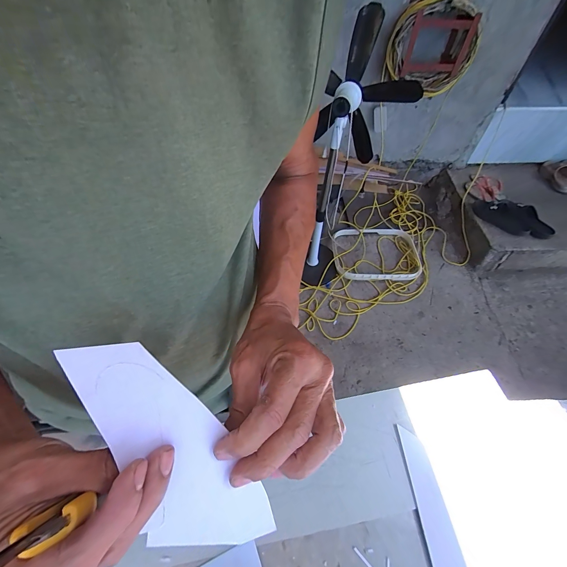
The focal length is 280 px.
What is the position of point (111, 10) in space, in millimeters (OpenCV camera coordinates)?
(-73, -115, 119)

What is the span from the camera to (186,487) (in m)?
0.184

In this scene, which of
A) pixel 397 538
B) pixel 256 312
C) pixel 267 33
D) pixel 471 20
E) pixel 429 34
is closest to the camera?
pixel 267 33

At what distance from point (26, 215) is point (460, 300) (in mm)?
1626

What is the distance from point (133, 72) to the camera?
13.5 cm

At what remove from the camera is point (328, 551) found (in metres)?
0.329

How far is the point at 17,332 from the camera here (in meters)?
0.217

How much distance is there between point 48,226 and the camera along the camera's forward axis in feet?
0.517

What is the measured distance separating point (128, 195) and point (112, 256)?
0.140ft

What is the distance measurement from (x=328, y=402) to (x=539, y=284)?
5.840 feet

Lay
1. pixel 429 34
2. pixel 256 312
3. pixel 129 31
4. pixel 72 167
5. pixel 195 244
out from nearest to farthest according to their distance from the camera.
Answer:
pixel 129 31
pixel 72 167
pixel 195 244
pixel 256 312
pixel 429 34

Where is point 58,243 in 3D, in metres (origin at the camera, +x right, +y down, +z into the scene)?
(-0.133, -0.023, 0.167)

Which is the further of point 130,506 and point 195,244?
point 195,244

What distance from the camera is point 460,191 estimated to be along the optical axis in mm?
1551

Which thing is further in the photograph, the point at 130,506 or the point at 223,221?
the point at 223,221

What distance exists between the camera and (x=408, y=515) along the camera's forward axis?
0.346 meters

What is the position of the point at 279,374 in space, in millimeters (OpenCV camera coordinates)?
(-3, 64, 199)

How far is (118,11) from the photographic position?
121 mm

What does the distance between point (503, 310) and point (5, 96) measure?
5.510 feet

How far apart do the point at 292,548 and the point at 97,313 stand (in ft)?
1.127

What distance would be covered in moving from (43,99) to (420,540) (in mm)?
515

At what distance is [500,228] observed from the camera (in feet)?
4.592

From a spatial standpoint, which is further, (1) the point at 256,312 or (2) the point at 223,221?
(1) the point at 256,312
